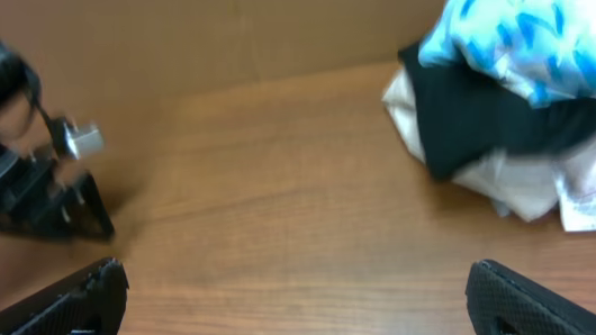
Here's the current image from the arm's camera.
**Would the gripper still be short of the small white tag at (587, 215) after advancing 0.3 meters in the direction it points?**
No.

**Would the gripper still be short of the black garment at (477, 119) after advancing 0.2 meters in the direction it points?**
Yes.

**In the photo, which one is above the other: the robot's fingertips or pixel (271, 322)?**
The robot's fingertips.

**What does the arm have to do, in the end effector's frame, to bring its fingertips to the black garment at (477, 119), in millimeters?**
right: 162 / down: 44 / forward: 237

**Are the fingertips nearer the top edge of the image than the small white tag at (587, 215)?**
No.

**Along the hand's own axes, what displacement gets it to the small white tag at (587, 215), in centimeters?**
right: 26.3 / down: 12.3 / forward: 20.2

